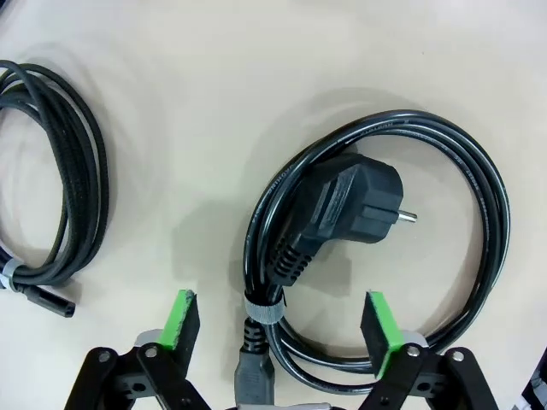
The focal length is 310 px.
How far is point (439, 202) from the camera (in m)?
0.150
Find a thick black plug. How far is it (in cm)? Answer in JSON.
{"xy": [348, 198], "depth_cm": 11.8}
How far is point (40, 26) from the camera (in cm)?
12.2
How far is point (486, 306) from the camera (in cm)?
16.7
